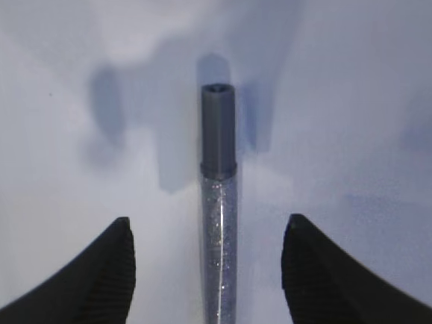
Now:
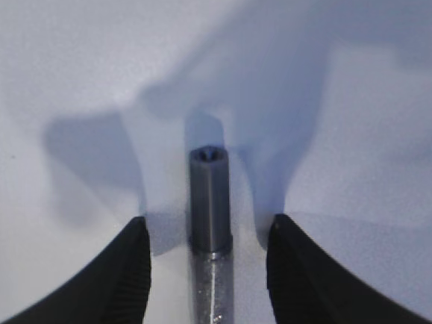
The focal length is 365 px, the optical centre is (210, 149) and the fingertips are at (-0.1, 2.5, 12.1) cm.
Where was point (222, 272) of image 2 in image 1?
[228, 192]
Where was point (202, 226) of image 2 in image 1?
[211, 150]
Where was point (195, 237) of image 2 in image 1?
[205, 161]
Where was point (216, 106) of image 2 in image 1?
[224, 49]
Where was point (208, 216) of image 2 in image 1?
[217, 141]
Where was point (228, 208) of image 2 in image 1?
[234, 136]
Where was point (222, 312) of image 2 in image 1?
[228, 230]
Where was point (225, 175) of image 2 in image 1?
[232, 104]
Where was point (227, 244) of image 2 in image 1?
[232, 169]
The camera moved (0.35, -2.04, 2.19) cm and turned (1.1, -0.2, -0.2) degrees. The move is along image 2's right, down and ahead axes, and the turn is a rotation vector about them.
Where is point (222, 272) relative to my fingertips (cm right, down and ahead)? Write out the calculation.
Match in image 1: (228, 192)
Lens distortion: small
Corrected for the turn = (228, 192) rotated by (-1.1, 0.2, 0.2) degrees = (229, 199)
Disparity in y = 199 - 272 = -73 px
Pixels from centre = 199 - 149 = 50 px
Depth = (focal length * move down - pixels from centre * move ahead) / disparity = (365 * (-2.04) - 50 * 2.19) / (-73) = (-744.6 - 109.5) / (-73) = -854.1 / (-73) = 11.7 cm
Right of the camera = (x - centre x) * depth / focal length = (222 - 210) * 11.7 / 365 = 0.4 cm
Down from the camera = (y - centre y) * depth / focal length = (272 - 149) * 11.7 / 365 = 3.9 cm
Offset = (right, down, depth) - fingertips = (0.4, 3.9, 11.7) - (-0.1, 2.5, 12.1) = (0.5, 1.4, -0.4) cm
Between the fingers? maybe
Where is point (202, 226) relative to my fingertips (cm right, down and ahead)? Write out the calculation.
Match in image 1: (211, 150)
Lens distortion: small
Corrected for the turn = (211, 150) rotated by (-1.1, 0.2, 0.2) degrees = (212, 157)
Disparity in y = 157 - 226 = -69 px
Pixels from centre = 157 - 149 = 8 px
Depth = (focal length * move down - pixels from centre * move ahead) / disparity = (365 * (-2.04) - 8 * 2.19) / (-69) = (-744.6 - 17.52) / (-69) = -762.12 / (-69) = 11.0 cm
Right of the camera = (x - centre x) * depth / focal length = (202 - 210) * 11.0 / 365 = -0.2 cm
Down from the camera = (y - centre y) * depth / focal length = (226 - 149) * 11.0 / 365 = 2.3 cm
Offset = (right, down, depth) - fingertips = (-0.2, 2.3, 11.0) - (-0.1, 2.5, 12.1) = (-0.1, -0.2, -1.1) cm
Between the fingers? yes
